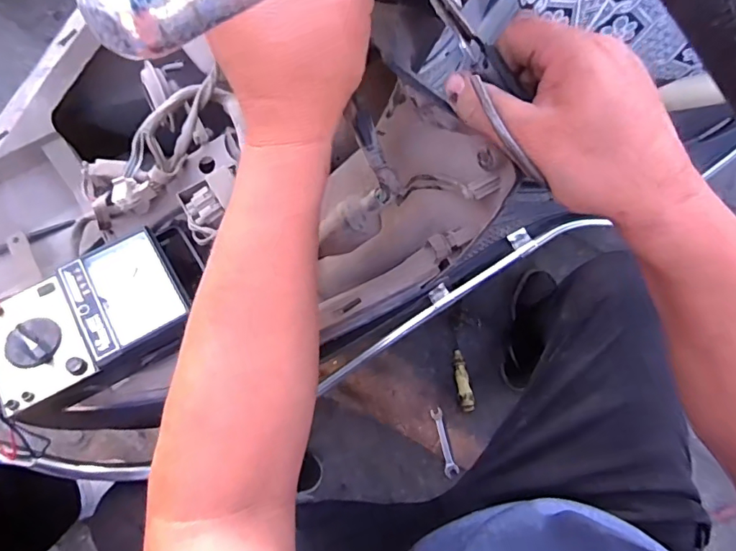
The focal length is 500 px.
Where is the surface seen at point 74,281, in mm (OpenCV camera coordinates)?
(-262, 5, 439)

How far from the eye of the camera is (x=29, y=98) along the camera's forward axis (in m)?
0.504

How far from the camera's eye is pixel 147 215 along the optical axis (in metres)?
0.500

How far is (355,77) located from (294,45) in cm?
4.2

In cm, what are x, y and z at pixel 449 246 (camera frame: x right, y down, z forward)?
(6.0, -2.2, 36.8)

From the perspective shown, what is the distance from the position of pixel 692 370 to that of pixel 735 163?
1233mm

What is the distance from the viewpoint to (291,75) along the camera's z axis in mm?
246

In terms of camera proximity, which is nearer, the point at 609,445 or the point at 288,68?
the point at 288,68

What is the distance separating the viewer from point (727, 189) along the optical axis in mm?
1275

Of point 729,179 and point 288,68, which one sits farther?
point 729,179

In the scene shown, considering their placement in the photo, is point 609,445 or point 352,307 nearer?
point 352,307

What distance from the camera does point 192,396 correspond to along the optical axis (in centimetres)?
29.1

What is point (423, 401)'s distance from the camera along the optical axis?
1078mm

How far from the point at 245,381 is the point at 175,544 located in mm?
98

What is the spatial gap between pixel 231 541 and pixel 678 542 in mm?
538

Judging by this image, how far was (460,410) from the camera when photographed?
1.075 m

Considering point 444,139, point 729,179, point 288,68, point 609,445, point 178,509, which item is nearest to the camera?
point 288,68

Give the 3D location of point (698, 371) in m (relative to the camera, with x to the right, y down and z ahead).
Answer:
(0.209, 0.061, 0.316)

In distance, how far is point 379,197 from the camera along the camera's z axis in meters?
0.344

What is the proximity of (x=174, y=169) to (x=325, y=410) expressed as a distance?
2.265 ft

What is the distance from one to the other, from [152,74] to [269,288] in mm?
325

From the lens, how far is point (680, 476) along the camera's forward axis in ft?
1.844

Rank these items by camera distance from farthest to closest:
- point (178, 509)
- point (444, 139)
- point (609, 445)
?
1. point (609, 445)
2. point (444, 139)
3. point (178, 509)
